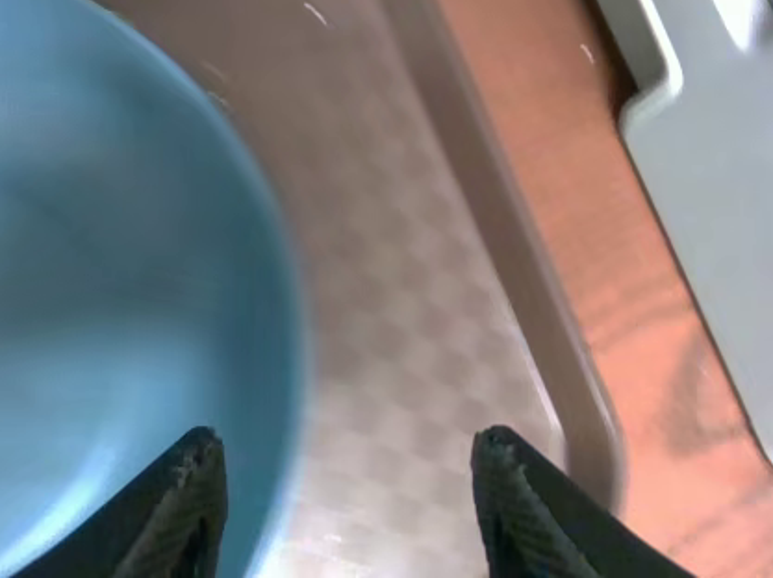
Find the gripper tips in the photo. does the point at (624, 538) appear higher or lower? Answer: lower
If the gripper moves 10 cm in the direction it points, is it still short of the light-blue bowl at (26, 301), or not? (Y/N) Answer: N
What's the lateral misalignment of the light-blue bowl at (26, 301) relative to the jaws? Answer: left 90 mm
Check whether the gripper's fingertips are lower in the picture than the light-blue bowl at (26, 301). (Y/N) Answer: Y
